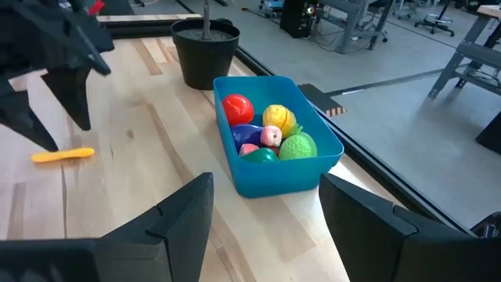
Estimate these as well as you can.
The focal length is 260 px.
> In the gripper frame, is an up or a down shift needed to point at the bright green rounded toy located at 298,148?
In the gripper's frame, the vertical direction toward the bright green rounded toy located at 298,148 is down.
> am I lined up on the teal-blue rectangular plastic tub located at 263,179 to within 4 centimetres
no
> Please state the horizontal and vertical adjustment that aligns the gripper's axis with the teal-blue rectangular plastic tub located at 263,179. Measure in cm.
The gripper should go 0.5 centimetres right and 8.2 centimetres down.
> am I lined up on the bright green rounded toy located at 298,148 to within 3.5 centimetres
no
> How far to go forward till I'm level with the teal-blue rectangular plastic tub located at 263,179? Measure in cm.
Looks like 14.9 centimetres.
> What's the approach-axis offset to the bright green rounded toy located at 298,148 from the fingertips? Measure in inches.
About 7.6 inches, forward only.
